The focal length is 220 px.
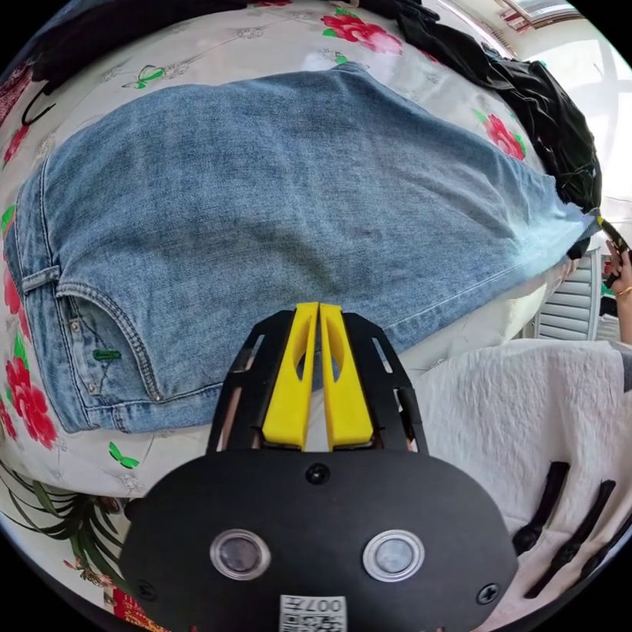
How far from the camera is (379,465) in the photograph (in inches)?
1.93

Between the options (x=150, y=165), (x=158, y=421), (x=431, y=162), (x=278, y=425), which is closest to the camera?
(x=278, y=425)

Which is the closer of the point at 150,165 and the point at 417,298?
the point at 150,165

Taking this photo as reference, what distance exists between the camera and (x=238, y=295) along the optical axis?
0.171 metres

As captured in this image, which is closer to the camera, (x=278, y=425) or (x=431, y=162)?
(x=278, y=425)

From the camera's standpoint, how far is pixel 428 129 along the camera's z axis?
0.188m

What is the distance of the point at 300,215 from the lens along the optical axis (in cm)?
17.2

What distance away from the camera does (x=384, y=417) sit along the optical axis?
6.6cm

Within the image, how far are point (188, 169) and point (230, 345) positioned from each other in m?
0.151

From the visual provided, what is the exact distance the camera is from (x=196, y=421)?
0.173 meters

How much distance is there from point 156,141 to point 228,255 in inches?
4.81

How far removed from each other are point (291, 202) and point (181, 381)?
18.2 cm

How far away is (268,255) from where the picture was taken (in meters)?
0.172

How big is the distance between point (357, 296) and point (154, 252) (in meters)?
0.182

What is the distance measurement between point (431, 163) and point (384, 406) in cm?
28.1

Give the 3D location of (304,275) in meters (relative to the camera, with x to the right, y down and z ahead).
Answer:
(-0.010, -0.035, 0.185)

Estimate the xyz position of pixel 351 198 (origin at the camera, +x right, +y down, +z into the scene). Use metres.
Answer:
(0.033, -0.110, 0.183)

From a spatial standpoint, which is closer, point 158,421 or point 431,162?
point 158,421

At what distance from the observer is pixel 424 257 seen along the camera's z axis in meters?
0.214

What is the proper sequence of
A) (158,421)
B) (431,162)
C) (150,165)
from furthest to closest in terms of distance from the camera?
(431,162), (158,421), (150,165)

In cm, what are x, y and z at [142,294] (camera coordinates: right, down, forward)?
(-13.3, -1.5, 13.5)

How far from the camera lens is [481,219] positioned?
233 millimetres

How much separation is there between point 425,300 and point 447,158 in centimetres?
20.1
